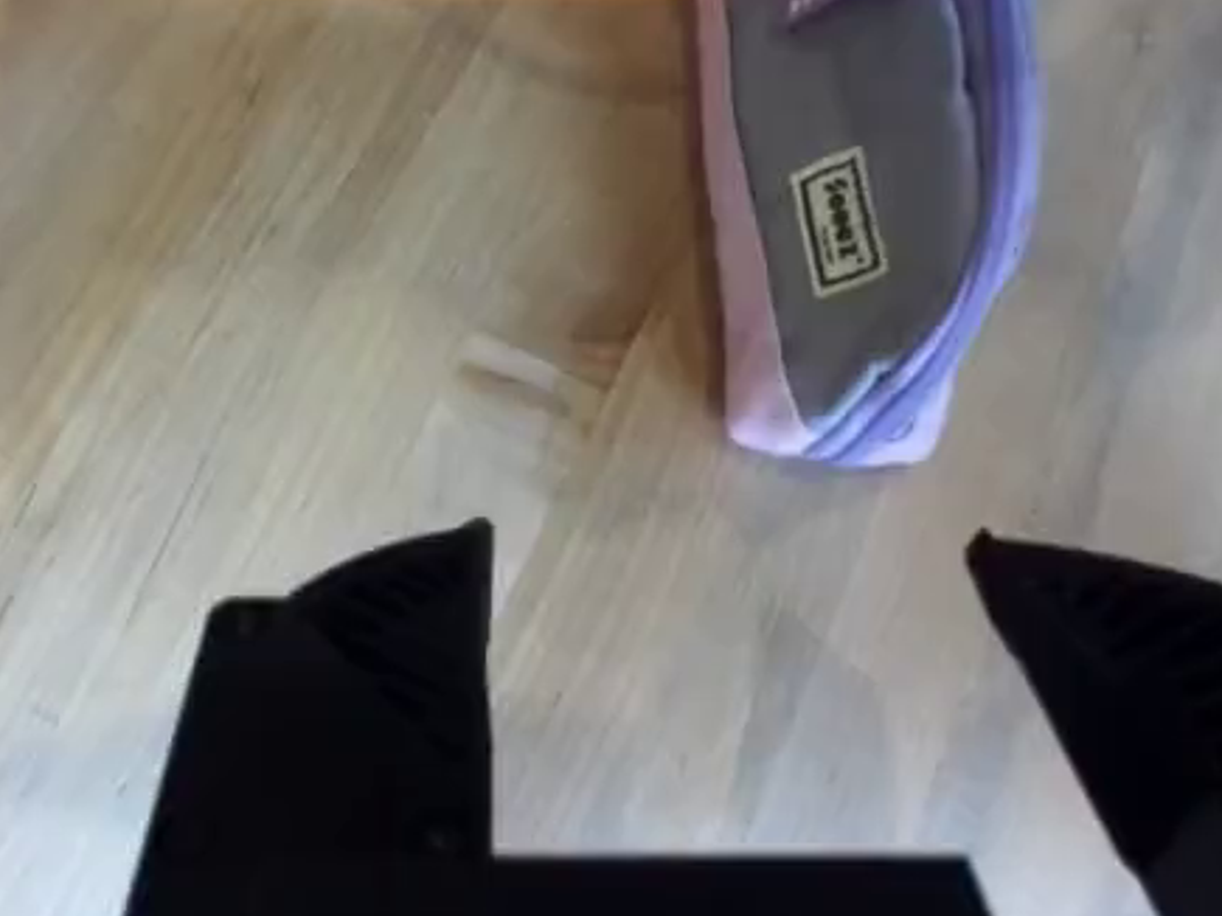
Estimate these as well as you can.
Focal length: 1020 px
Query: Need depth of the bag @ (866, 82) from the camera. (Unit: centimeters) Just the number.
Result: 28.3
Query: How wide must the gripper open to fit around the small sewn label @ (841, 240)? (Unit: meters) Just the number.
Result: 0.019
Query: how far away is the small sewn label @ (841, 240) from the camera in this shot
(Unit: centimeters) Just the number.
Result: 28.2
